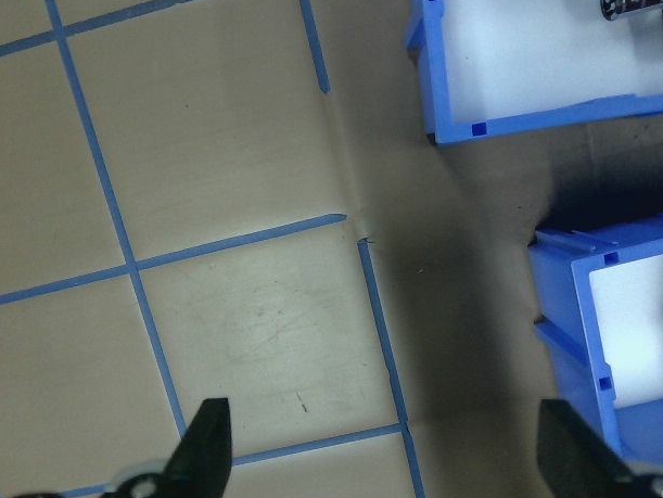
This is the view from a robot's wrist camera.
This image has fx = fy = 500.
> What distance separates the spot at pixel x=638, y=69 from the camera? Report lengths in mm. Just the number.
452
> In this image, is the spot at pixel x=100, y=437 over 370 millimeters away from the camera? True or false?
True
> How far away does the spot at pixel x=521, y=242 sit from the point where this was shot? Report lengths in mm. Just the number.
503
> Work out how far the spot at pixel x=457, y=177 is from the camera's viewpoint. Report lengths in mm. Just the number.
496
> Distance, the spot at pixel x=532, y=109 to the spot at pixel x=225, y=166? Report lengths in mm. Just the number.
298
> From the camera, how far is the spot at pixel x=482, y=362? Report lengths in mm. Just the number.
526
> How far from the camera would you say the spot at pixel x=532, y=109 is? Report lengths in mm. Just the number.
461
